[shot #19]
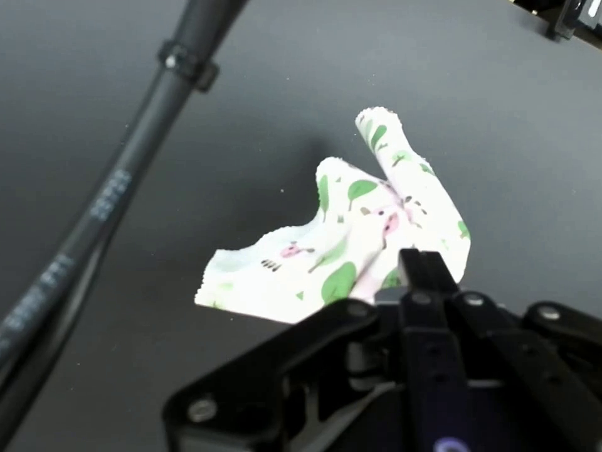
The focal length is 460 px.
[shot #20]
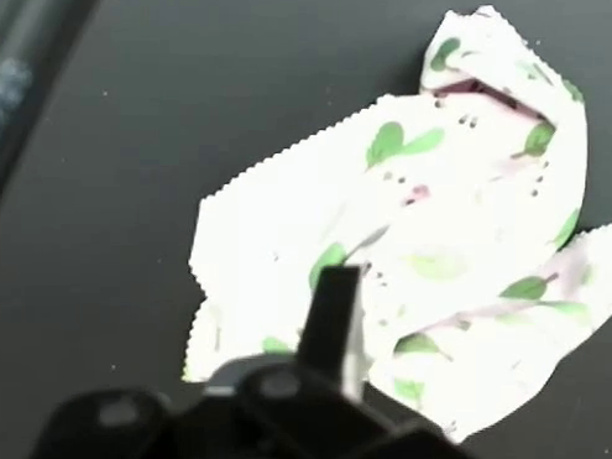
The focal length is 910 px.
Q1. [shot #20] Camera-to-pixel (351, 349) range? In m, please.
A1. approximately 0.132 m

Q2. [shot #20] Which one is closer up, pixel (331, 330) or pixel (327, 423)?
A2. pixel (327, 423)

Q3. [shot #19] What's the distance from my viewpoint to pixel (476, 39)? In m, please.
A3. approximately 0.374 m

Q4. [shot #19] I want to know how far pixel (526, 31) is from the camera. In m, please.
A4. approximately 0.380 m

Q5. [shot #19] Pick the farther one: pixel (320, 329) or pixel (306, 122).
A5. pixel (306, 122)

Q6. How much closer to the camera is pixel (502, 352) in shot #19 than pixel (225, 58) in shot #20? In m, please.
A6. 0.213 m

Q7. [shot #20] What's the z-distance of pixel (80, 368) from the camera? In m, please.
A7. approximately 0.324 m

